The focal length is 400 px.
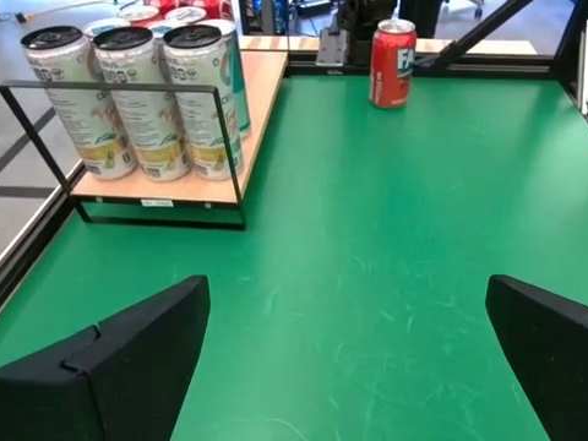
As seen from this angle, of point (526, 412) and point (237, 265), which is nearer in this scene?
point (526, 412)

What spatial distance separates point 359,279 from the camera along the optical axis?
417 millimetres

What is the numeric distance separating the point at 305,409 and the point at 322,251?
0.571ft

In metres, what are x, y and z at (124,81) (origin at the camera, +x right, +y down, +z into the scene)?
(-0.159, -0.131, 0.380)

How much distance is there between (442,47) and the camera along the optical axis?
0.78 m

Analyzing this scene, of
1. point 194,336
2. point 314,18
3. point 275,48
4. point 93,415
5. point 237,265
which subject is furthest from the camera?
point 314,18

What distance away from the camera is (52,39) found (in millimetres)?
386

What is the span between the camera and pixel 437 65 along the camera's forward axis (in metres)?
0.72

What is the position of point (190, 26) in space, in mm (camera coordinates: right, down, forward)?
(-101, -191, 394)

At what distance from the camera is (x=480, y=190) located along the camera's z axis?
1.650 feet

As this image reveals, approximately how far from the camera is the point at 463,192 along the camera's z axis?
1.645ft

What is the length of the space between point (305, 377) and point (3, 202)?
5.896ft

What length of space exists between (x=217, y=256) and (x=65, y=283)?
0.534 ft

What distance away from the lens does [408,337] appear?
36.7cm

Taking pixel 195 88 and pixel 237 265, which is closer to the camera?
pixel 195 88

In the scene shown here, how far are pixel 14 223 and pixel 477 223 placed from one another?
1.72 metres

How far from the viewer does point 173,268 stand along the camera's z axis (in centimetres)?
44.3
